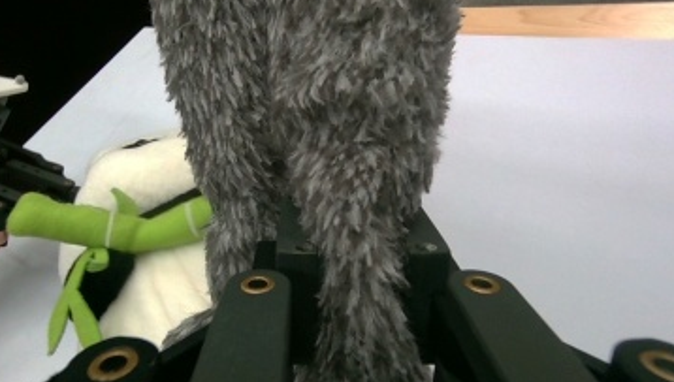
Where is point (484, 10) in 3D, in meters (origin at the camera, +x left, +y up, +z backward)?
(-0.144, 0.178, -0.412)

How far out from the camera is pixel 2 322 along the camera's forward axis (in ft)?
1.105

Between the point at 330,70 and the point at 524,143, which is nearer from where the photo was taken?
the point at 330,70

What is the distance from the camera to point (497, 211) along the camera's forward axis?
0.844ft

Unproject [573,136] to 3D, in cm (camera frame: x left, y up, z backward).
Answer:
(-15.2, 3.5, -27.3)

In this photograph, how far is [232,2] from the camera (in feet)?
0.302

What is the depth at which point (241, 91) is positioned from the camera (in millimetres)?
95

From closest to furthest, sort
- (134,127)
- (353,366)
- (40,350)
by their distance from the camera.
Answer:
(353,366)
(40,350)
(134,127)

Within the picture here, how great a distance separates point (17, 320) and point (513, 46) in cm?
47.5

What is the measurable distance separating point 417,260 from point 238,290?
0.033 meters

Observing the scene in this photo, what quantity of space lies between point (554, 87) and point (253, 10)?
27.3cm

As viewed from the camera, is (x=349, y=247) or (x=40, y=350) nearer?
(x=349, y=247)

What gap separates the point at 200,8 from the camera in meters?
0.092

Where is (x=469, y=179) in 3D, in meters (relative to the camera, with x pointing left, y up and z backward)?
(-0.087, 0.007, -0.277)

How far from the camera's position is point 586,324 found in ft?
0.680

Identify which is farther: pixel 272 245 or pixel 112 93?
pixel 112 93

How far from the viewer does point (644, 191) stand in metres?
0.238

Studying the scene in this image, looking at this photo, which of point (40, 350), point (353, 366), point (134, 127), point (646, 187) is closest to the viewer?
point (353, 366)

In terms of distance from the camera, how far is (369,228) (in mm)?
79

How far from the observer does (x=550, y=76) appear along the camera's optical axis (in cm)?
30.8

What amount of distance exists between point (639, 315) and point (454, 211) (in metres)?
0.105

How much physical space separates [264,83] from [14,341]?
0.368 meters

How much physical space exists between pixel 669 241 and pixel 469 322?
215mm
